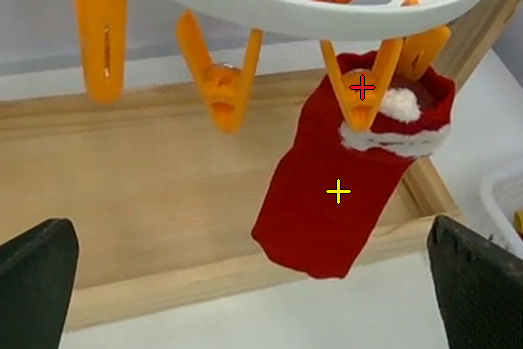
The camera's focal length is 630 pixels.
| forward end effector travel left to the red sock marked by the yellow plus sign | 15.3 centimeters |
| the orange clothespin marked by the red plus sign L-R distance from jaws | right 5.0 centimeters |
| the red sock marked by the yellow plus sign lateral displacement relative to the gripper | right 5.8 centimeters |
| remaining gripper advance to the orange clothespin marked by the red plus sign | 11.6 centimeters |
